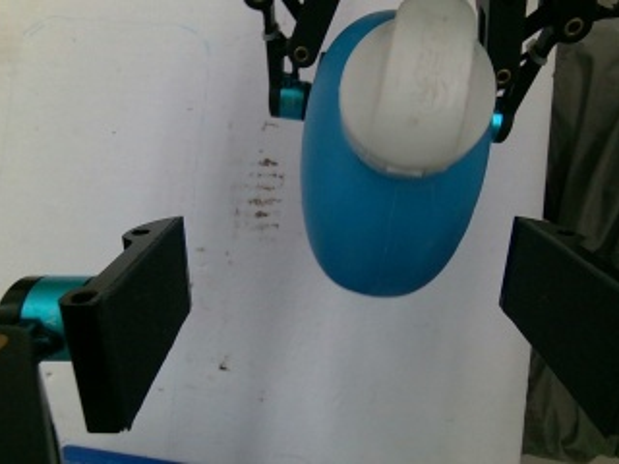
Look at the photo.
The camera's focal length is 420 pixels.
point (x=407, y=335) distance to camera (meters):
0.358
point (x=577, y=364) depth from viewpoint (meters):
0.081
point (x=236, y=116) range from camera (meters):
0.370
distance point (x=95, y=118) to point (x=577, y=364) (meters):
0.402
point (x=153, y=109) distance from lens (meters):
0.373
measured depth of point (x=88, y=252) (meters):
0.370
